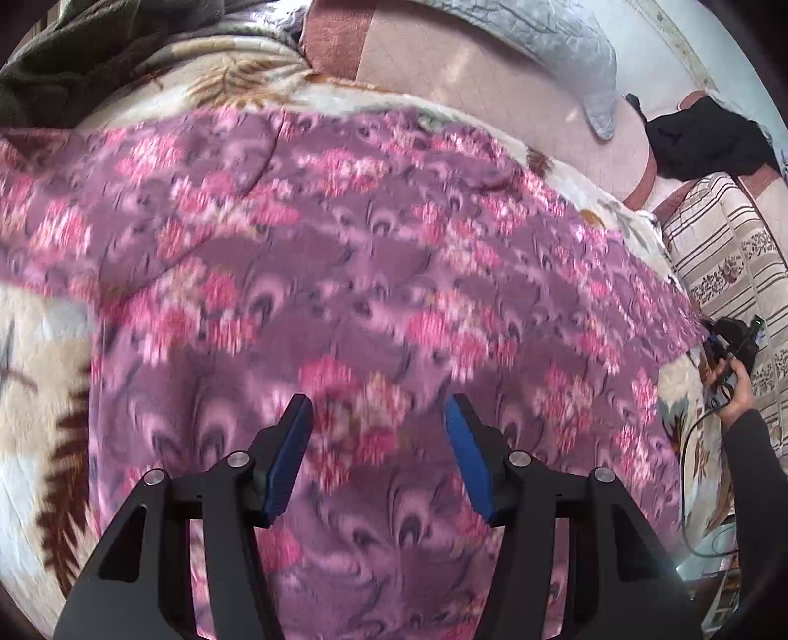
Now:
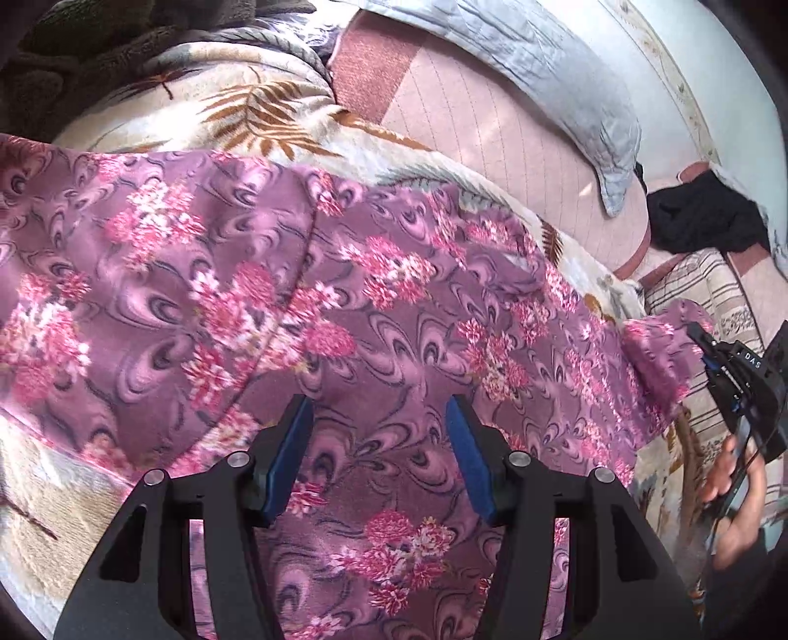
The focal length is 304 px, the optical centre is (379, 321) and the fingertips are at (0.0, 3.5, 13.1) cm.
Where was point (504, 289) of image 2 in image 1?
[467, 183]
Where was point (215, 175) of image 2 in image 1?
[196, 123]
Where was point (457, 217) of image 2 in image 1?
[416, 131]
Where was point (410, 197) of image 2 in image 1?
[365, 118]
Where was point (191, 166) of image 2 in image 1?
[177, 122]
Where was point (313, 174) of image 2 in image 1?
[276, 112]
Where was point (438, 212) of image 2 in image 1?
[393, 127]
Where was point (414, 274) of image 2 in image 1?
[367, 171]
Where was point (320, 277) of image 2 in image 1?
[277, 176]
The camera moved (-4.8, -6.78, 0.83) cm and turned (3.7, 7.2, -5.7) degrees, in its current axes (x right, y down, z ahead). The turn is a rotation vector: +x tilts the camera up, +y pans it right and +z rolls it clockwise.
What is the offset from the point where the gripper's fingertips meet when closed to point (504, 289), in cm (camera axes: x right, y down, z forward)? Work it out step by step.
Same point in image 1: (467, 183)
Lens distortion: too large to triangulate
Depth by eye ≈ 23.2 cm
Right of the camera ≈ 10.2 cm
Down from the camera ≈ -2.7 cm
Offset = (right, down, depth) - fingertips = (10.2, -2.7, 23.2) - (0.0, 3.5, 13.1) = (10.2, -6.2, 10.1) cm
If I closed now, would that point be between the fingertips? no
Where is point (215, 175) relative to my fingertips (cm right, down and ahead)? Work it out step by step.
Same point in image 1: (196, 123)
Lens distortion: too large to triangulate
Depth by eye ≈ 14.9 cm
Right of the camera ≈ -9.9 cm
Down from the camera ≈ -8.9 cm
Offset = (right, down, depth) - fingertips = (-9.9, -8.9, 14.9) - (0.0, 3.5, 13.1) = (-9.9, -12.4, 1.8) cm
If I closed now, would that point be between the fingertips? no
